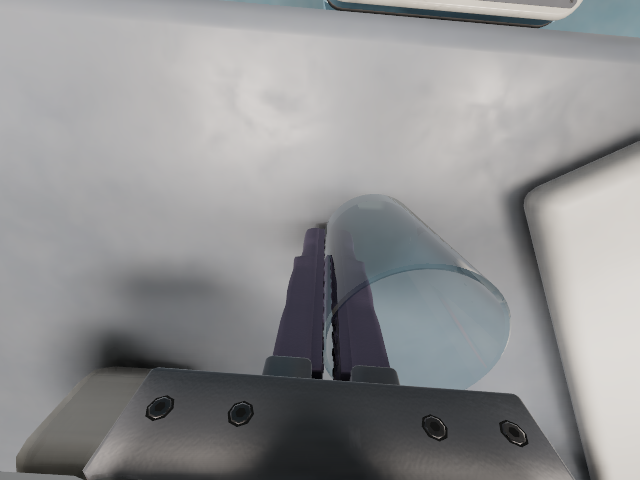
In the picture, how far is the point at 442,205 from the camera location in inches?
6.62

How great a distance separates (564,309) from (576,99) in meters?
0.124

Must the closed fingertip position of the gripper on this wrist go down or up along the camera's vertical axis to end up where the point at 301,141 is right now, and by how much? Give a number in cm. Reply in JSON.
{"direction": "up", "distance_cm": 5.6}

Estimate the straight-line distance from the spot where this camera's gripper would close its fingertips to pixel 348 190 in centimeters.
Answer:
3.3

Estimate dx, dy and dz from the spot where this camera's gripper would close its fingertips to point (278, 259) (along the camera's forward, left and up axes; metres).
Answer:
(0.018, 0.033, -0.012)

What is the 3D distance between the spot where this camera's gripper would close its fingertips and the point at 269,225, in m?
0.039

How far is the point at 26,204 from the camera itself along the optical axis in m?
0.173

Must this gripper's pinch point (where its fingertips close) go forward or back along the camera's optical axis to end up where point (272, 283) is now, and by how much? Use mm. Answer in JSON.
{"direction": "forward", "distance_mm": 26}

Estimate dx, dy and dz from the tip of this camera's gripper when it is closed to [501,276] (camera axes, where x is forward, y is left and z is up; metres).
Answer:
(0.021, -0.121, -0.024)

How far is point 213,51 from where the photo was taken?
0.137 m

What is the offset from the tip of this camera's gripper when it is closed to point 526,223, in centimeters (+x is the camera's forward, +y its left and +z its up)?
(0.4, -12.5, 1.1)

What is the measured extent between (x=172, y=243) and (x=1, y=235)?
0.114 metres

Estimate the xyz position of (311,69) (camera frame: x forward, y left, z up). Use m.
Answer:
(0.139, 0.004, 0.087)

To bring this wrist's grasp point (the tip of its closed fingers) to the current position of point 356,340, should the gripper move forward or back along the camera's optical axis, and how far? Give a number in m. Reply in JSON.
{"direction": "back", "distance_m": 0.085}

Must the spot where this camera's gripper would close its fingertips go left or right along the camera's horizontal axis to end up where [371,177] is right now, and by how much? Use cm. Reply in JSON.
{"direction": "right", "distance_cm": 2.6}

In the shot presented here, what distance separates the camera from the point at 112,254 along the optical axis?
0.187 metres

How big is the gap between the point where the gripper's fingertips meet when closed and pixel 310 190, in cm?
3.3

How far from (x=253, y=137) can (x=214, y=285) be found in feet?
0.351

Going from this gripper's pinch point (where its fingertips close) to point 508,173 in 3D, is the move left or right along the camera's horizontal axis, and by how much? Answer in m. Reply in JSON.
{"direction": "right", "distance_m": 0.105}

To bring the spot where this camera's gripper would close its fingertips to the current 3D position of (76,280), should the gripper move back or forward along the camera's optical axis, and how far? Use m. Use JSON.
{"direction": "forward", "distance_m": 0.028}
